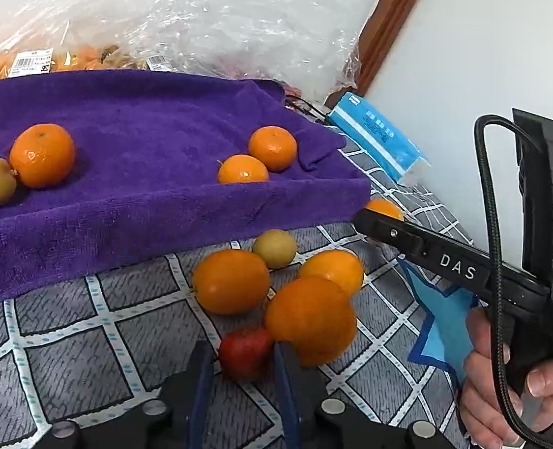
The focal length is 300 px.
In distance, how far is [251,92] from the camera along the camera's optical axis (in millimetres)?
338

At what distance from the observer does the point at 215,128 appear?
28.0cm

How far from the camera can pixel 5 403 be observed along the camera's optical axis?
0.059m

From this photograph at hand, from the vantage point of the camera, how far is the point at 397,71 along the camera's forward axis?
60.6cm

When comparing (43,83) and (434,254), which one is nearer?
(434,254)

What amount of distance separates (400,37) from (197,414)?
0.786 meters

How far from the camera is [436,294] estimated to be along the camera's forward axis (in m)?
0.242

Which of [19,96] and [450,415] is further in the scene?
[19,96]

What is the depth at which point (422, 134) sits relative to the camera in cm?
59.6

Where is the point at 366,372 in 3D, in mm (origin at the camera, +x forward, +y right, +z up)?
(144, 51, -77)

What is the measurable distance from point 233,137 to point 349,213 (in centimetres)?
12.7

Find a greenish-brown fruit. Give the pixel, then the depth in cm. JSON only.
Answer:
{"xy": [274, 248], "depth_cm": 16.9}

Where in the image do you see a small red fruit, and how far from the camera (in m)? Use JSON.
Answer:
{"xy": [245, 352], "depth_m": 0.107}

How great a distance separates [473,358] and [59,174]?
270 mm

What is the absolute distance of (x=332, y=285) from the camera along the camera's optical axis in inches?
5.14

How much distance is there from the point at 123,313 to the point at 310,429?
0.090 metres

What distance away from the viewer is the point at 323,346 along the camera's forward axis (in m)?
0.116

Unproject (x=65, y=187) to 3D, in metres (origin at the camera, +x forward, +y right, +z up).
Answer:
(0.146, -0.122, 0.027)

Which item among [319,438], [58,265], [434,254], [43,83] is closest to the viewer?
[319,438]
